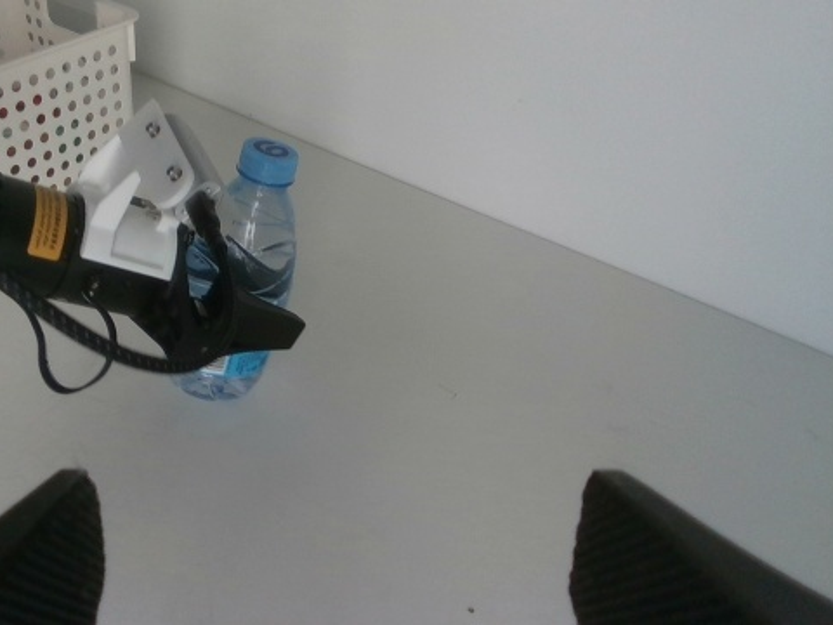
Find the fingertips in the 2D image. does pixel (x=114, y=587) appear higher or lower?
lower
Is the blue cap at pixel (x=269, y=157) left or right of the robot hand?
left
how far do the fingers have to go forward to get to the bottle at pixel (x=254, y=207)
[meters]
0.326 m
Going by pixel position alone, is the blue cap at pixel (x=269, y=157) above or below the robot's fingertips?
above
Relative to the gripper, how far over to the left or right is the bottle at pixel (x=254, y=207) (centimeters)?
3.4 cm to the left
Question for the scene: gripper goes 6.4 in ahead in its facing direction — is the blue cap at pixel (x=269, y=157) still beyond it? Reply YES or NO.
YES
